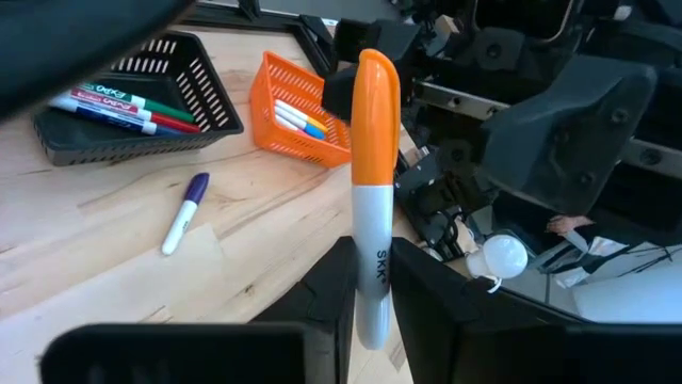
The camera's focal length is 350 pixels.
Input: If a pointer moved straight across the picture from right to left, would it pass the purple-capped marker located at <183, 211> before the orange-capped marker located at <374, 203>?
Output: no
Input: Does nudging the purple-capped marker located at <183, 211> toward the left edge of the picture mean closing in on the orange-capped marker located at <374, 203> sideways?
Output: no
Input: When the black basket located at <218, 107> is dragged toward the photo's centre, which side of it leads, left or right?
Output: right
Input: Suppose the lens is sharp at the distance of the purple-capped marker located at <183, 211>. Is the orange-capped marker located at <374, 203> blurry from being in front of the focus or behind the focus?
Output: in front of the focus
